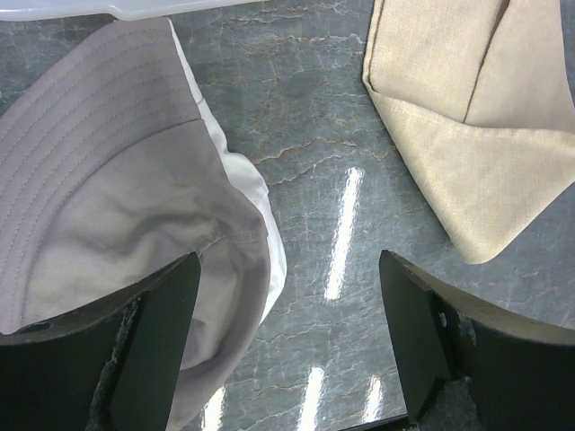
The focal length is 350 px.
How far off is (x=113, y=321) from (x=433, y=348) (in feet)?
0.26

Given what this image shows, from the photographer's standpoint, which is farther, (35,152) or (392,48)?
(392,48)

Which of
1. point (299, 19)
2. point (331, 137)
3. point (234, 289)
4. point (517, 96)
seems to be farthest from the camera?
point (517, 96)

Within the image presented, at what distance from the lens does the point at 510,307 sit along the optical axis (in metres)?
0.47

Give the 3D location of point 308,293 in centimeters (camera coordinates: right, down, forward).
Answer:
(1.4, 6.8, 31.6)

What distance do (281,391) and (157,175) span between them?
0.24 m

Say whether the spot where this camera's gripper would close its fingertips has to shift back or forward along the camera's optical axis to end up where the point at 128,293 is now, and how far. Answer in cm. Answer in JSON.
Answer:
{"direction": "back", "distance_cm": 4.9}

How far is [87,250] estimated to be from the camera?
0.20 m

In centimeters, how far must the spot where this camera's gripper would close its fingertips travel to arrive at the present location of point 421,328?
6.4

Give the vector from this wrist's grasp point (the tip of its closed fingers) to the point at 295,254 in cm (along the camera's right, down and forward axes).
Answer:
(0.4, 1.4, 15.0)

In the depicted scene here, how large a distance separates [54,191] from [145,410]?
5.86 inches

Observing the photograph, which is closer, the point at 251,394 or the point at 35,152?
the point at 35,152

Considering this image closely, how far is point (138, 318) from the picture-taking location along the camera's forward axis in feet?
0.30

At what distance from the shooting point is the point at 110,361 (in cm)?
7.7

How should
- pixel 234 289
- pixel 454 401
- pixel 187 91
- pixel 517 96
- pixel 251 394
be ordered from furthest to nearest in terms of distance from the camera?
pixel 517 96, pixel 251 394, pixel 234 289, pixel 187 91, pixel 454 401

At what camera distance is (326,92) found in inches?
10.91

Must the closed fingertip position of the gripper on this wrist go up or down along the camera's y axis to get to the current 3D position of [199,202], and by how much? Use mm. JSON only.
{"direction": "up", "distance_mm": 27}

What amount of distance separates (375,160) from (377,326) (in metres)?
0.17

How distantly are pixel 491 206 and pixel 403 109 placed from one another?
13.2 centimetres

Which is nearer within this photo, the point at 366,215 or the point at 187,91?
the point at 187,91

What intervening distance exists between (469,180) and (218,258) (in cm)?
24.2

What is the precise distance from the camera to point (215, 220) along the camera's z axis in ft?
0.73

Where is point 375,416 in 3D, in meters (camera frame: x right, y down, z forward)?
(0.095, 0.227, 0.397)

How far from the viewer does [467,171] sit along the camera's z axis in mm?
326

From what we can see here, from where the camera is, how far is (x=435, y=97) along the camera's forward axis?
32.2 centimetres

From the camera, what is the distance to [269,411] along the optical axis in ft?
1.08

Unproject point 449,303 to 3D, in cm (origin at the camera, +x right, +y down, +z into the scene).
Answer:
(4.0, 2.2, 9.0)
